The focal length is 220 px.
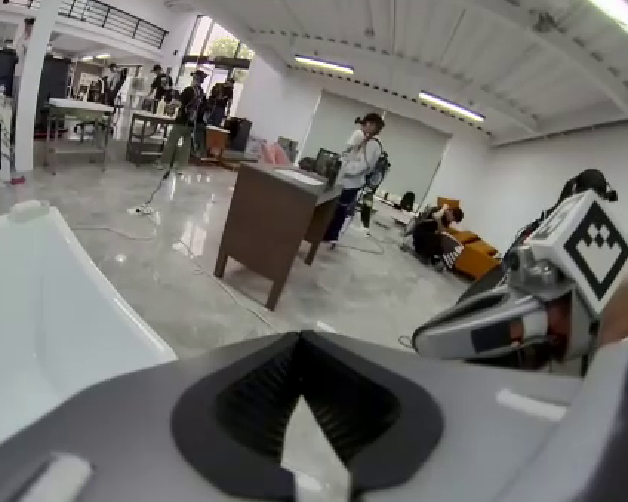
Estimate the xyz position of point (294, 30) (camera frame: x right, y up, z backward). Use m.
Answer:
(-0.254, 3.729, -2.736)

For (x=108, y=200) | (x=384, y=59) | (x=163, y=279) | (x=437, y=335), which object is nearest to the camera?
(x=437, y=335)

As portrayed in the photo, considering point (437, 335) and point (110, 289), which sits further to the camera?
point (110, 289)

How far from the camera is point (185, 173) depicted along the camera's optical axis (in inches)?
113.96

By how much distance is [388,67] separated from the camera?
284.5cm

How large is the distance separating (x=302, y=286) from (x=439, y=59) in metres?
3.610

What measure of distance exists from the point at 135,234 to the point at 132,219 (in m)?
0.232

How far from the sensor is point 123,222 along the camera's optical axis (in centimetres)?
135.4

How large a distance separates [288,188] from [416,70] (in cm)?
356.0

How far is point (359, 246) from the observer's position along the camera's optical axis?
2.877m

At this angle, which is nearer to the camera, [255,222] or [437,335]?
[437,335]

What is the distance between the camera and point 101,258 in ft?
3.259

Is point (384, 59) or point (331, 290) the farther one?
point (384, 59)

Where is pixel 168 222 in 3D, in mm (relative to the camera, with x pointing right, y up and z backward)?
(-1215, 216, -1629)

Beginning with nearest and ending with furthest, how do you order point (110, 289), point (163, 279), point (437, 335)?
point (437, 335) < point (110, 289) < point (163, 279)

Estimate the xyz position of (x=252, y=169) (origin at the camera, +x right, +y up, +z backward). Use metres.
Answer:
(-0.305, 0.407, -1.041)

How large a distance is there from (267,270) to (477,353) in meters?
1.144

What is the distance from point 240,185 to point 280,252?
0.410m

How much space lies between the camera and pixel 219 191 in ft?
8.994

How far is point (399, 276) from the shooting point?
2.498m

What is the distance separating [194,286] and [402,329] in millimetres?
1464

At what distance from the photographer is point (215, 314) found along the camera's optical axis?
1099 mm

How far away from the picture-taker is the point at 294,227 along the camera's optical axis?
1085 mm
